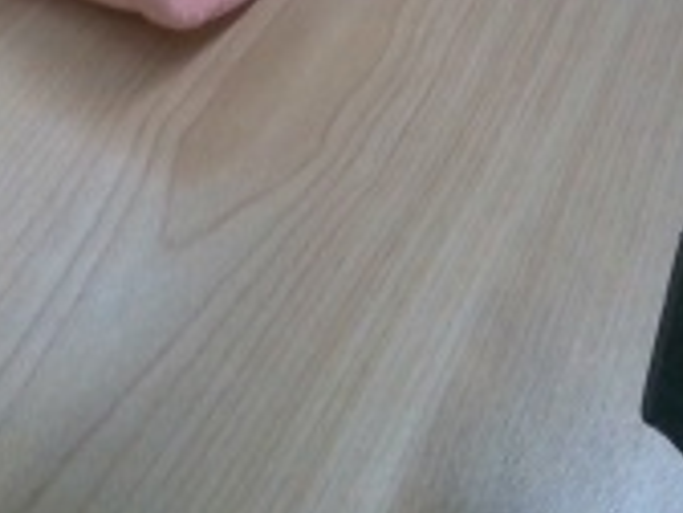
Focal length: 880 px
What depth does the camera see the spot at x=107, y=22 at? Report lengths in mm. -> 167
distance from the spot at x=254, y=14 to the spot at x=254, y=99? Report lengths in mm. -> 24
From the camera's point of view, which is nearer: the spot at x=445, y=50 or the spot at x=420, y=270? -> spot at x=420, y=270
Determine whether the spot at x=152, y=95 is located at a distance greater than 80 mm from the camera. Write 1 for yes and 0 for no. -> 1
